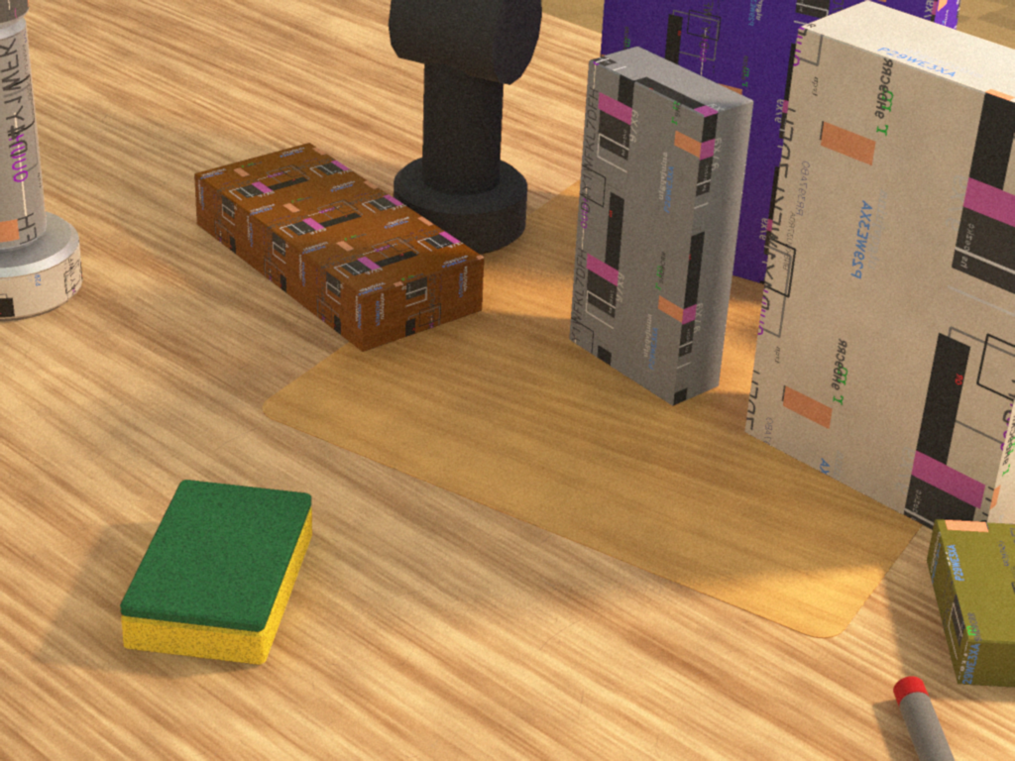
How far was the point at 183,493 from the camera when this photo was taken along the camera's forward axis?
0.888 metres

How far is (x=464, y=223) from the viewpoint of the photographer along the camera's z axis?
44.93 inches

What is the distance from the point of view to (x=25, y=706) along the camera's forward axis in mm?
795

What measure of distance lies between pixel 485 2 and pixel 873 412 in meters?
0.342

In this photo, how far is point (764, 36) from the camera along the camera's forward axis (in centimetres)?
106.5

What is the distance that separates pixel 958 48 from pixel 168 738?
47.6 cm

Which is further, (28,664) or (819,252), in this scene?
(819,252)

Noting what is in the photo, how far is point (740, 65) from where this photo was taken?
1081 millimetres

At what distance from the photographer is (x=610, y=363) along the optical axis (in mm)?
1051

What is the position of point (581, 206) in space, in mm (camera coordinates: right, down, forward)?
(41, -97, 1027)

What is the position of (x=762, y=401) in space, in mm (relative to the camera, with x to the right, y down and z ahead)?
(136, 11, 982)

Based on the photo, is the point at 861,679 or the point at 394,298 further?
the point at 394,298

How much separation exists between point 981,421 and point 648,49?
343 millimetres

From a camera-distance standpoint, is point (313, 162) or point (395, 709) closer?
point (395, 709)

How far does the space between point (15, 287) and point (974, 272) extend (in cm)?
53.6

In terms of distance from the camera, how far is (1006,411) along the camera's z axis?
872 mm

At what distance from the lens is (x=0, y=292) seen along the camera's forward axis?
105.3 cm
